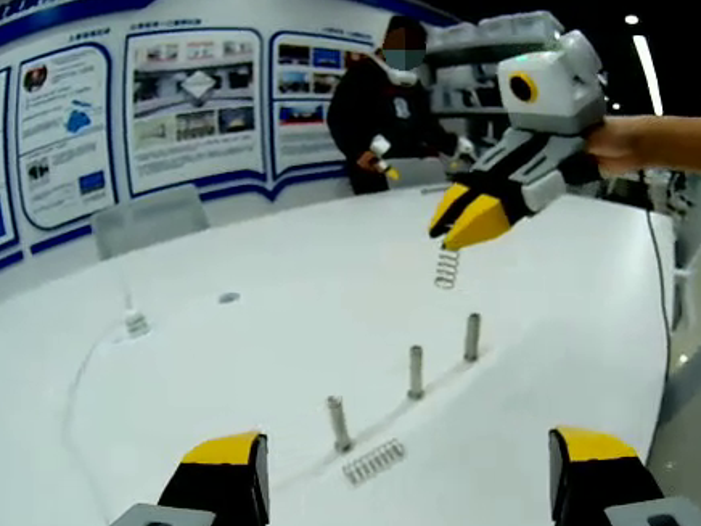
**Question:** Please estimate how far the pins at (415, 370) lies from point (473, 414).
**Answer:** 70 millimeters.

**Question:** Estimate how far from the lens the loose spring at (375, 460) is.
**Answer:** 245 millimeters.

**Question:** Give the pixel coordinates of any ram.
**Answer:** Not in the image.

